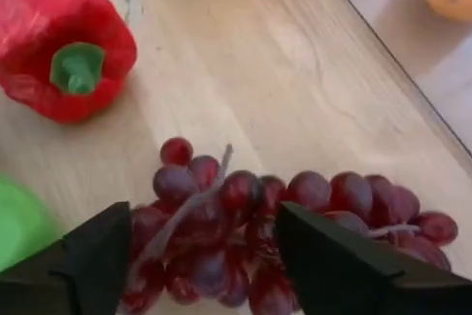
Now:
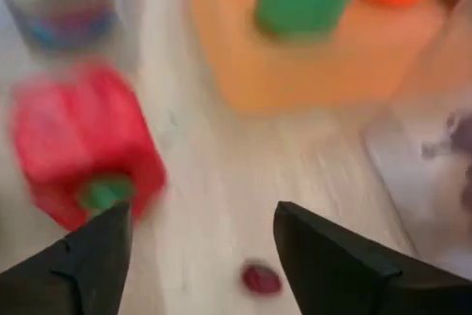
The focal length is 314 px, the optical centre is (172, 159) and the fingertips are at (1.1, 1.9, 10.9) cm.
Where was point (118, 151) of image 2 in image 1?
[73, 12]
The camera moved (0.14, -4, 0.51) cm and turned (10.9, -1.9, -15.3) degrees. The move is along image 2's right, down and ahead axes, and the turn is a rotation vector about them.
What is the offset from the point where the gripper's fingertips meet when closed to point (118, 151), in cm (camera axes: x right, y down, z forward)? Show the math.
Same point in image 1: (73, 12)
Lens distortion: small
Corrected for the turn = (73, 12) rotated by (-10.9, 1.9, 15.3) degrees = (122, 62)
Shift in y = 62 - 151 = -89 px
Pixels from centre = 62 - 159 = -97 px
Depth = (focal length · move down - pixels from centre · move ahead) / shift = (314 · (-4) - (-97) · 0.51) / (-89) = (-1256 - (-49.47)) / (-89) = -1206.53 / (-89) = 13.6 cm
Right of the camera = (x - centre x) · depth / focal length = (118 - 172) · 13.6 / 314 = -2.3 cm
Down from the camera = (y - centre y) · depth / focal length = (151 - 159) · 13.6 / 314 = -0.3 cm
Offset = (right, down, depth) - fingertips = (-2.3, -0.3, 13.6) - (1.1, 1.9, 10.9) = (-3.4, -2.2, 2.7) cm
Would the fingertips close on that exact spot? no
